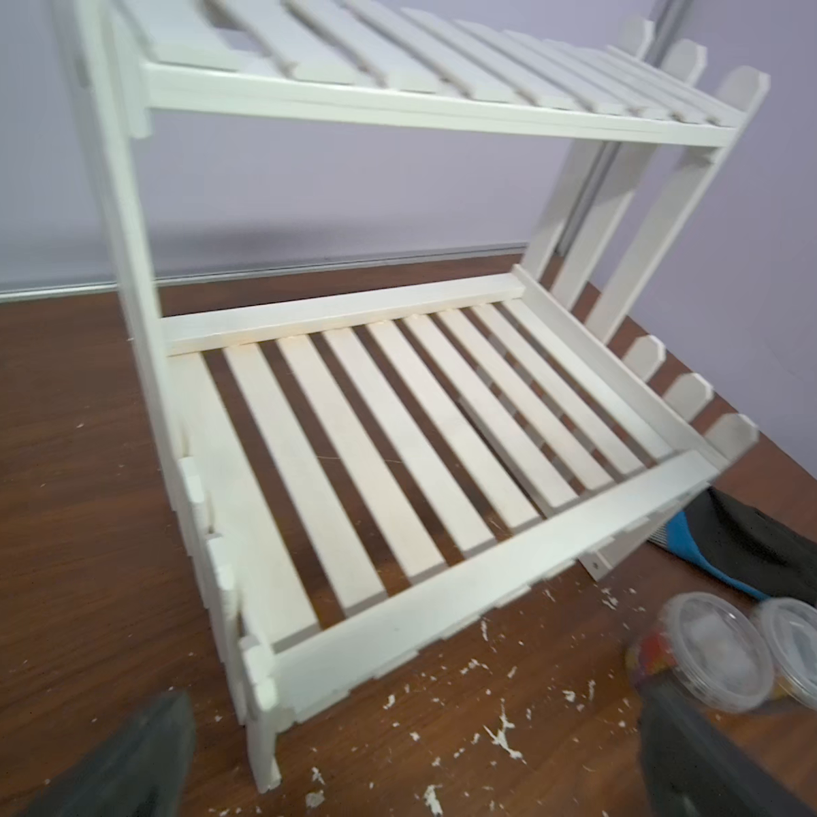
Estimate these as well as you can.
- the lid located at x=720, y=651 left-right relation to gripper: Right
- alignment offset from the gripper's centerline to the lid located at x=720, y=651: 0.210 metres to the right, 0.162 metres down
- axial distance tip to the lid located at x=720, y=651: 0.149 metres
